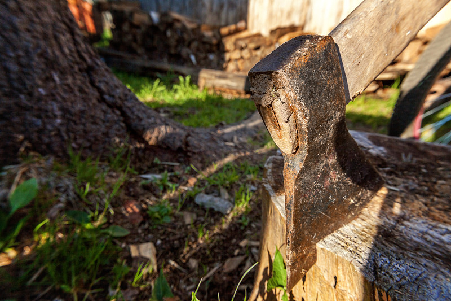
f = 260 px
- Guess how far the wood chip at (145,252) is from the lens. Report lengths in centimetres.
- Estimated at 44.6 centimetres.
